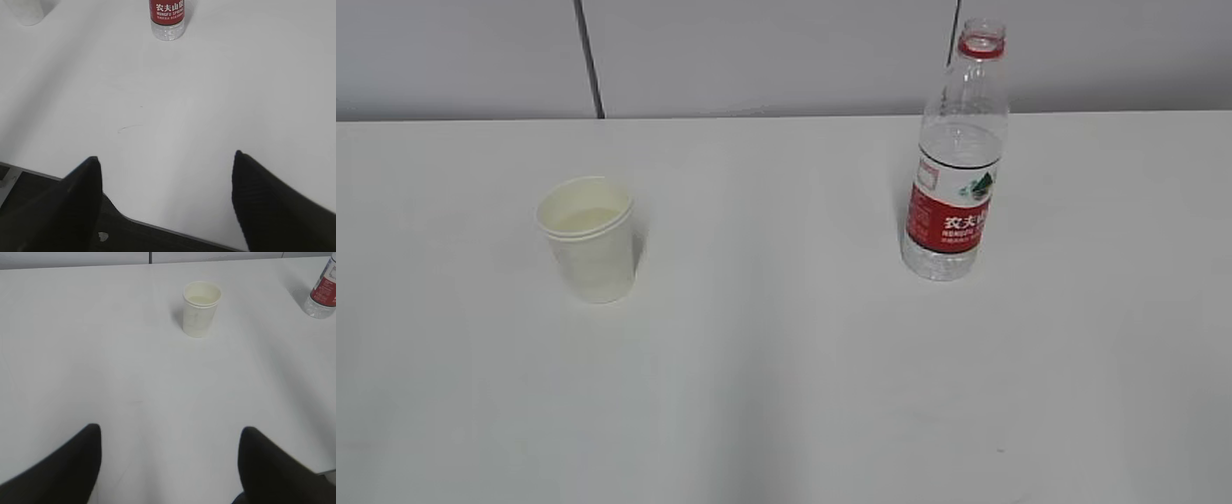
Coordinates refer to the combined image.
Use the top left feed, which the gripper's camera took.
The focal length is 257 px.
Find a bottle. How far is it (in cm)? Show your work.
Location: (167, 18)
Edge pixels: (151, 20), (184, 20)
Apparent span = 184 - 151 = 33 px
Physical span ≈ 6.2 cm
Depth = focal length × physical span / apparent span = 257 × 6.2 / 33 = 48.3 cm
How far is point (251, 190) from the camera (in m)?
0.097
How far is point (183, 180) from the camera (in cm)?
34.2
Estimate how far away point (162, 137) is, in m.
0.380
